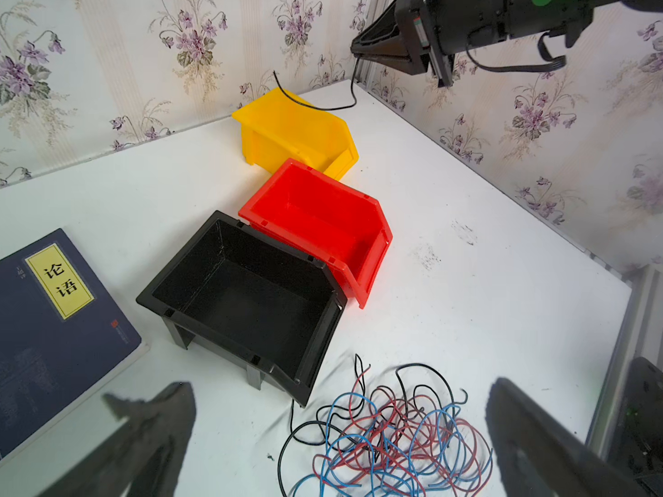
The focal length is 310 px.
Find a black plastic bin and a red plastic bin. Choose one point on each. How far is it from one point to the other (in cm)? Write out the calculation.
Black plastic bin: pixel (245, 295), depth ≈ 37.7 cm
Red plastic bin: pixel (324, 218), depth ≈ 46.5 cm
Difference in the image plane ≈ 12.9 cm
Depth difference = 46.5 - 37.7 = 8.8 cm
Straight-line distance = sqrt(difference in the image plane^2 + depth difference^2) = sqrt(12.9^2 + 8.8^2) = 15.6 cm
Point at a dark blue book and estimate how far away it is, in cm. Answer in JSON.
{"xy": [30, 333], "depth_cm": 30.1}
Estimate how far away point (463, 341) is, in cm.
40.1
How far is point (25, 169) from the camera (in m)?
0.422
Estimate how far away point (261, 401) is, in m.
0.315
